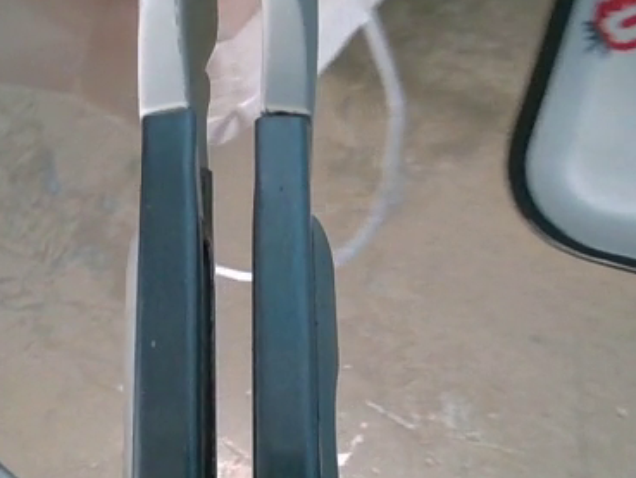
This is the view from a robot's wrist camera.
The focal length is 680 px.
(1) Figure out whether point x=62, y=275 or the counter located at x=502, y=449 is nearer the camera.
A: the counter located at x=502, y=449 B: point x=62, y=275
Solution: A
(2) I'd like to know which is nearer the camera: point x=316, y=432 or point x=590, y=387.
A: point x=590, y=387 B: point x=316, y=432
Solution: B
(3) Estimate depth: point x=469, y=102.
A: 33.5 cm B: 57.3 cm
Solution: A
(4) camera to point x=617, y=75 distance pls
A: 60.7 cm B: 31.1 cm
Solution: B
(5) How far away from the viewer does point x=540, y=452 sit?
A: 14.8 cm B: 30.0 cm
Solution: B
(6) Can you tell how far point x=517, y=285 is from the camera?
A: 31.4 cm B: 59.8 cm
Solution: A
